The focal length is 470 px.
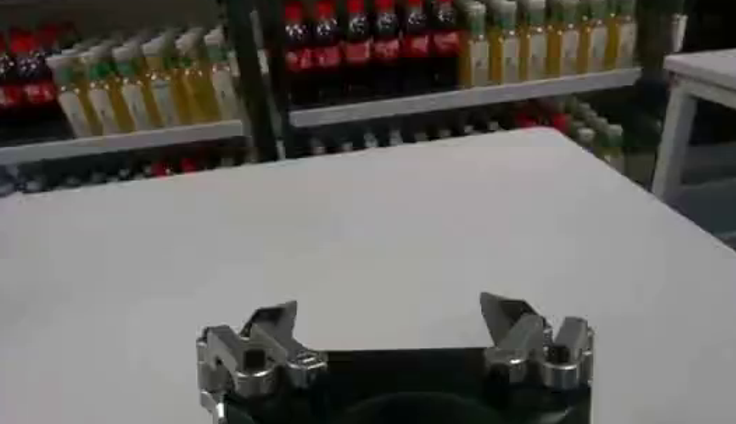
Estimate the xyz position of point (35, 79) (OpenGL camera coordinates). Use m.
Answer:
(-0.787, 0.314, -1.108)

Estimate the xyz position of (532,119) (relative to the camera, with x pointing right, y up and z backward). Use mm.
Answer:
(455, 255, -1268)

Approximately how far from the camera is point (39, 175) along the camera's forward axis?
1.345 metres

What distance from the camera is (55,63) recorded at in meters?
1.098

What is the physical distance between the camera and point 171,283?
439mm

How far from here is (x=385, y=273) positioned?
417 mm

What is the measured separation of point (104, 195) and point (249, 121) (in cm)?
47.6

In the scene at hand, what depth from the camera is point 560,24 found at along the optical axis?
111.5 cm

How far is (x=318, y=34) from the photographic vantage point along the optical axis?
1.108 meters

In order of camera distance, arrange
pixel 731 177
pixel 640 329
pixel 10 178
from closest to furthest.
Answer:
pixel 640 329 < pixel 10 178 < pixel 731 177

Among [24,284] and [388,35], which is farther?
[388,35]

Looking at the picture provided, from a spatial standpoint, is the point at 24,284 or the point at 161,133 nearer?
the point at 24,284

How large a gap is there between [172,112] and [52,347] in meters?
0.887

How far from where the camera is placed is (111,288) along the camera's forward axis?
1.445 ft

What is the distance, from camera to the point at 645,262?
39.1 cm

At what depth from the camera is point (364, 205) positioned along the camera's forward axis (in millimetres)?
539

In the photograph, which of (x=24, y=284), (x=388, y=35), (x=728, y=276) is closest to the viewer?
(x=728, y=276)

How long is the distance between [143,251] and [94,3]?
1.147m

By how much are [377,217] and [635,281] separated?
0.256m

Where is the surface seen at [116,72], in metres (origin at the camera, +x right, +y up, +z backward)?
(-0.614, 0.342, -1.142)

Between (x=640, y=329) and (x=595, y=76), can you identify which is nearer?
(x=640, y=329)

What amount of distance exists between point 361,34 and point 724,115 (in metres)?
1.998

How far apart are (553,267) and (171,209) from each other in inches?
17.61
